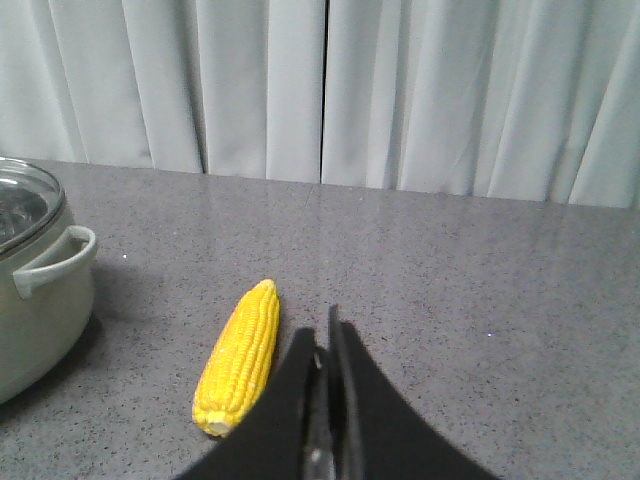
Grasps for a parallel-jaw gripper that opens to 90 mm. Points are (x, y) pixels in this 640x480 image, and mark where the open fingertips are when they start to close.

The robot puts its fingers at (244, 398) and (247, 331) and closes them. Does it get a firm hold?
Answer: No

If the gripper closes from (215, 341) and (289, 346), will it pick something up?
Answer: Yes

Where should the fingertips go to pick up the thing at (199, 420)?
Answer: [[213, 341], [286, 380]]

